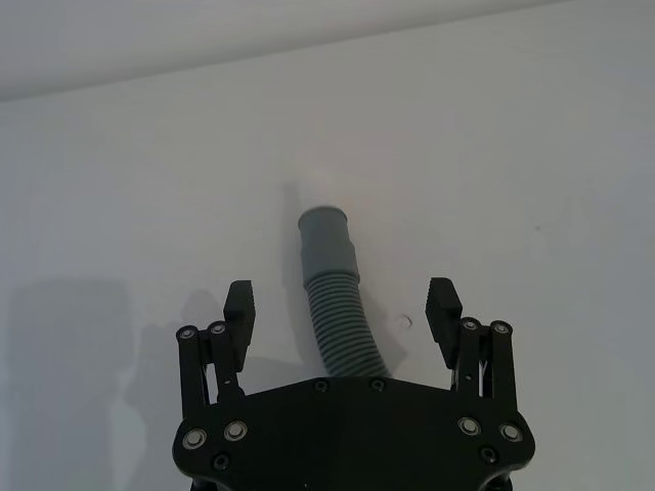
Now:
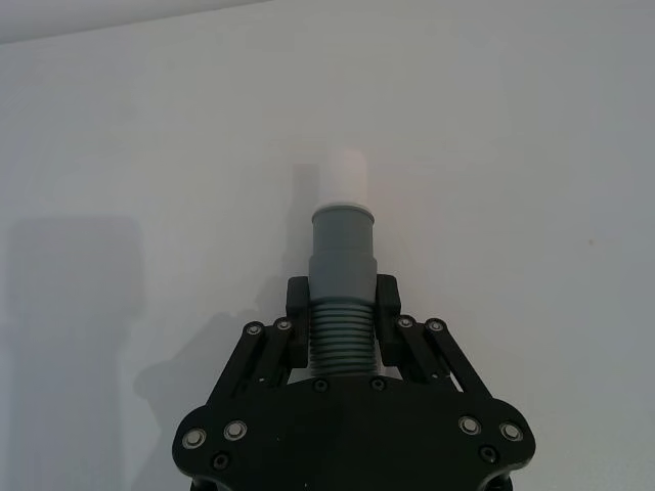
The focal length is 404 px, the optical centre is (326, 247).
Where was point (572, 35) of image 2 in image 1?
[511, 90]
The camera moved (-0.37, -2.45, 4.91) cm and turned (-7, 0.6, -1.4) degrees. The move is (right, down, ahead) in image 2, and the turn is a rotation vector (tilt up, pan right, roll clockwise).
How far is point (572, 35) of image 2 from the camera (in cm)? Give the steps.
Match in image 1: (511, 90)
Lens distortion: small
With the camera's turn undone = (511, 90) rotated by (7, -0.6, 1.4) degrees = (521, 36)
Shift in x = 521 − 572 = -51 px
Pixels from centre = 521 − 326 = 195 px
Depth = (focal length × move right − pixels from centre × move ahead) / shift = (404 × (-0.37) − 195 × 4.91) / (-51) = (-149.48 − 957.45) / (-51) = -1106.93 / (-51) = 21.7 cm
